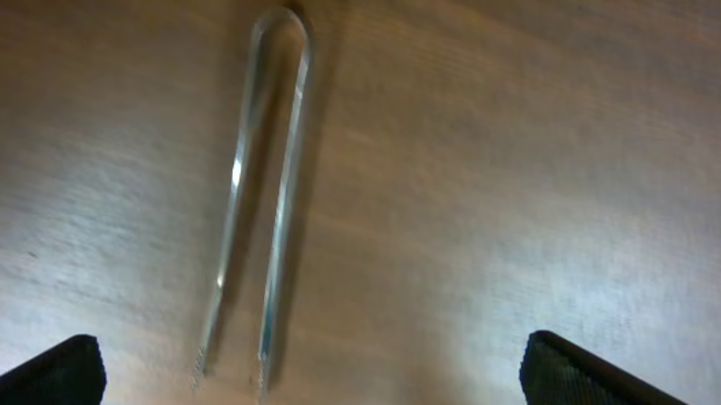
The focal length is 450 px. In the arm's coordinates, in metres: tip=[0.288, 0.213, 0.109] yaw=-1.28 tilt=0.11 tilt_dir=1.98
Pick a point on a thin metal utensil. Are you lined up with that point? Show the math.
Thin metal utensil: at (279, 15)
Spot straight below the gripper: (344, 155)
Error right in the image ≈ -0.028 m
Error up in the image ≈ 0.060 m
Image right, in the arm's axes = (cos(yaw), sin(yaw)) = (cos(-1.28), sin(-1.28)) = (0.287, -0.958)
Image up, in the arm's axes = (-sin(yaw), cos(yaw)) = (0.958, 0.287)
Move = error right × image right + error up × image up = -0.028 × (0.287, -0.958) + 0.060 × (0.958, 0.287) = (0.049, 0.044) m
Target = tip + move = (0.288, 0.213) + (0.049, 0.044) = (0.337, 0.257) m
Distance to move = √(0.049² + 0.044²) = 0.066 m
Lined up (within 0.02 m)? 0.066 ≥ 0.02, so no
